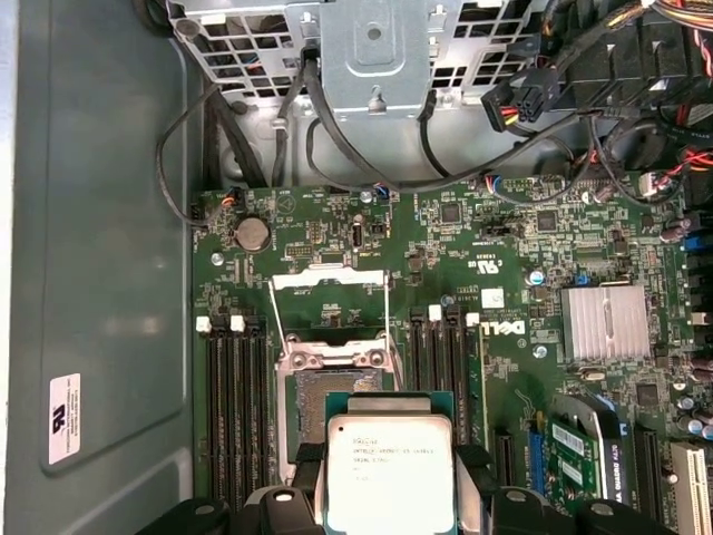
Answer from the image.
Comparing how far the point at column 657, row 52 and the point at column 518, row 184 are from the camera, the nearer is the point at column 657, row 52.
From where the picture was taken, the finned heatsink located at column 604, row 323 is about 25 centimetres away.
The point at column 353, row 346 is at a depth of 26 centimetres.
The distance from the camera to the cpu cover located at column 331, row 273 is 27 centimetres.
